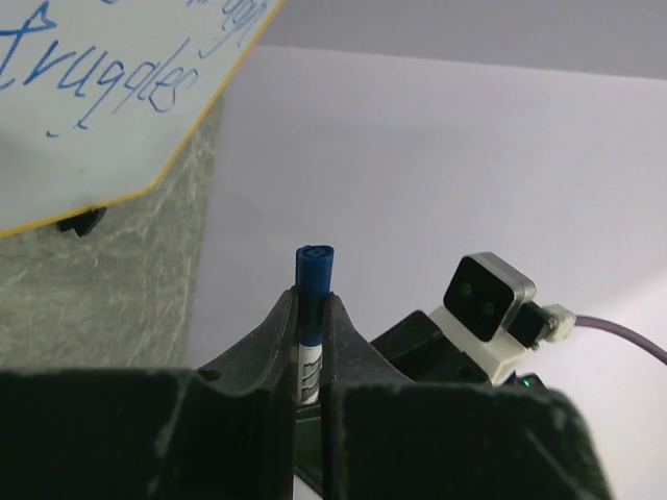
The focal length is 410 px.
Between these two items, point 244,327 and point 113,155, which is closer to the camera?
point 113,155

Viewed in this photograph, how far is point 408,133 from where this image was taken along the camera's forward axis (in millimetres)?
707

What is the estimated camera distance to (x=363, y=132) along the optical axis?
71.0cm

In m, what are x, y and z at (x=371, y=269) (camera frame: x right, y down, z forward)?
(0.066, 0.028, 0.685)

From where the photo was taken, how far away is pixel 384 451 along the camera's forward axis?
0.031 metres

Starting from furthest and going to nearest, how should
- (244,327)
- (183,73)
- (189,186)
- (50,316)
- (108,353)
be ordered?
1. (244,327)
2. (189,186)
3. (108,353)
4. (50,316)
5. (183,73)

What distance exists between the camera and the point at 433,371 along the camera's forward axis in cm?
21.1

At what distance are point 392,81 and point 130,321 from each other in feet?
1.866

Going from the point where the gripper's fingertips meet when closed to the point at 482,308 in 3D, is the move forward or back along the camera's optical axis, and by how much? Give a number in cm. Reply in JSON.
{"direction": "forward", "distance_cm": 9.1}

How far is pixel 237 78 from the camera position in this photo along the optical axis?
0.731 m

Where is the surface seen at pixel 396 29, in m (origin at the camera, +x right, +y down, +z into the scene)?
(0.106, -0.367, 0.665)

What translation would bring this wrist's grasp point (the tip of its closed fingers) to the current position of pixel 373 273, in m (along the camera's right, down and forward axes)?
(0.075, 0.017, 0.534)

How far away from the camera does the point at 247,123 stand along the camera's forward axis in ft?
2.361

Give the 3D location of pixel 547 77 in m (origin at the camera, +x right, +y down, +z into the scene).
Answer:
(0.378, -0.307, 0.707)

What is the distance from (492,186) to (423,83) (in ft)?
0.716

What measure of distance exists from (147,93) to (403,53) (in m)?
0.567

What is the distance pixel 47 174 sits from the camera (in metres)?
0.252

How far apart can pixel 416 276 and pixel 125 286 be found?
436 millimetres

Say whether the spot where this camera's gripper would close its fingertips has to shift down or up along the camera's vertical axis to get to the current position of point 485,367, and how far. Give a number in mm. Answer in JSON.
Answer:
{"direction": "down", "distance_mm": 47}

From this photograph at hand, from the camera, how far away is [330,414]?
34 mm

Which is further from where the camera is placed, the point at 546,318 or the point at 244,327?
the point at 244,327

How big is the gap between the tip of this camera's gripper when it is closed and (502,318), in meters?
0.132

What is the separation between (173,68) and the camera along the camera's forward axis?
0.288 metres

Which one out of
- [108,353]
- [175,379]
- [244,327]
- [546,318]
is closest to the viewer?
[175,379]

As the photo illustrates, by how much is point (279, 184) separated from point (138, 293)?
0.312 m

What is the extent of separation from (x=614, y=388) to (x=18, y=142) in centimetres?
82.9
